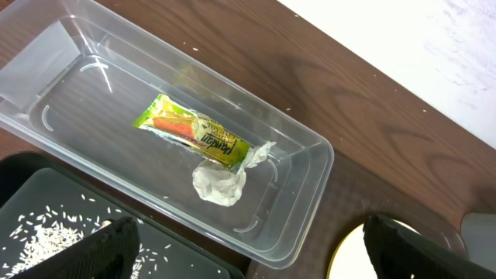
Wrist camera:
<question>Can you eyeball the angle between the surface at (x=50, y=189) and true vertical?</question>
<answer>~89°</answer>
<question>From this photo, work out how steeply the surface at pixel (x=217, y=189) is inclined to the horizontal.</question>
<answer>~42°</answer>
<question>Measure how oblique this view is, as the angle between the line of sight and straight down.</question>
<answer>~22°</answer>
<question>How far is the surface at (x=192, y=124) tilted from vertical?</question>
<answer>~70°</answer>
